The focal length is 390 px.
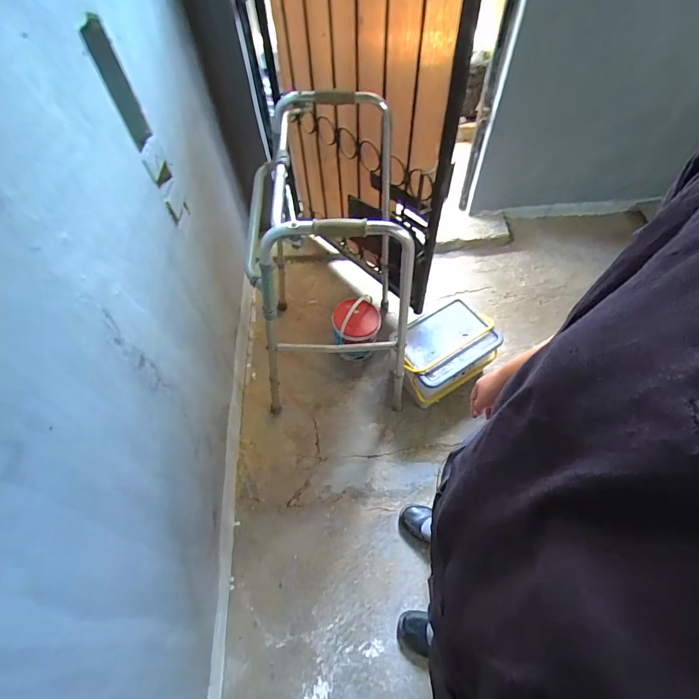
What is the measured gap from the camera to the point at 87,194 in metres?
0.687

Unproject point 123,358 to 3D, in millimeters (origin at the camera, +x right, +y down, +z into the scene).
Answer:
(-440, 18, 758)

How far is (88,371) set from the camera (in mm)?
649

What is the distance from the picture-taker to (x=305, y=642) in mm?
1134

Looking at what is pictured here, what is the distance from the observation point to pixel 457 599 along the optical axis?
30.7 centimetres

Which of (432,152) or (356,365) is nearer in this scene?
(432,152)

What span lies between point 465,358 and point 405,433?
360mm

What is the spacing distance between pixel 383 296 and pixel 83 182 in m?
1.225

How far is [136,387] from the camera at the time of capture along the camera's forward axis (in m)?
0.785

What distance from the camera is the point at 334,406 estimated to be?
152.9 centimetres

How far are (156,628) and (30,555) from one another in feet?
1.340

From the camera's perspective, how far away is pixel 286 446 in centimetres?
145.4

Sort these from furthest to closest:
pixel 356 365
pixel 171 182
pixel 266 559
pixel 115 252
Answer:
pixel 356 365
pixel 266 559
pixel 171 182
pixel 115 252

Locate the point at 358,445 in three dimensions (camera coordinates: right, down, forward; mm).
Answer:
(34, 357, 1451)

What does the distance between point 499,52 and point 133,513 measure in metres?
1.971

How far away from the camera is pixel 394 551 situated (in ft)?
4.069

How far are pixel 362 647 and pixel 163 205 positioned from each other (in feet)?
4.373

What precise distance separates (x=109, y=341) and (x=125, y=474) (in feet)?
0.823

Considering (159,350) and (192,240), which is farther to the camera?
(192,240)

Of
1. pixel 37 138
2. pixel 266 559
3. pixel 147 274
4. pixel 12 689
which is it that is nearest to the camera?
pixel 12 689

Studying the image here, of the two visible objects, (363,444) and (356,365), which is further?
(356,365)

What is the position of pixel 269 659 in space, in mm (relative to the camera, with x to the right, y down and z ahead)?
(-229, 885, 1112)

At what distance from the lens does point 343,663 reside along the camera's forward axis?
110.5 centimetres
